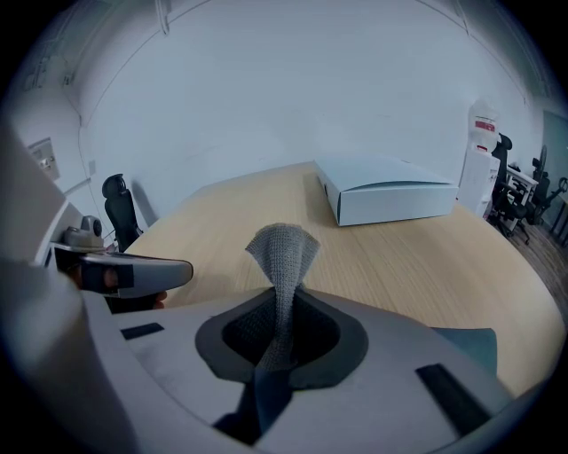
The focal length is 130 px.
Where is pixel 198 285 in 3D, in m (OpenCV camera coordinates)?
(-0.124, 0.089, 0.161)

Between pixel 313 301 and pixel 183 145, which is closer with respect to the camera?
pixel 313 301

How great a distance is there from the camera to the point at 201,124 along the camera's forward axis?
0.659 metres

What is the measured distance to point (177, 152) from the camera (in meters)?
0.747

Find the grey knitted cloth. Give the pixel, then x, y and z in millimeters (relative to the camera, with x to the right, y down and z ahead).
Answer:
(282,249), at (-2, 20, 102)

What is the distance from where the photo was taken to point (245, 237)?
9.33 inches

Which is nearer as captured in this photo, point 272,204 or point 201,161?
point 272,204

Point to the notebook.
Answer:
[469,343]

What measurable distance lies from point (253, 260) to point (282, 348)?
0.395 feet

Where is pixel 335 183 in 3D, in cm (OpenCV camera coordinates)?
(7.6, -6.1, 19.2)

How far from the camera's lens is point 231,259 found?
0.642ft

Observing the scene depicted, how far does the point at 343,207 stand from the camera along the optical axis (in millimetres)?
179

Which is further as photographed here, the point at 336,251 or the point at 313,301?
the point at 336,251

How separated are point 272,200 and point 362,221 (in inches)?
8.91

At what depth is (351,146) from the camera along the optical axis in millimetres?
707

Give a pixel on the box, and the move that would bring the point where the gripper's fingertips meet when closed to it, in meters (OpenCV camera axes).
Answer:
(390, 199), offset (0.158, -0.086, 0.057)

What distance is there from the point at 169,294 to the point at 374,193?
333mm

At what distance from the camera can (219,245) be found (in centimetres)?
23.2

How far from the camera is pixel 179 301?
0.140 metres

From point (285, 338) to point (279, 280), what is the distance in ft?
0.155
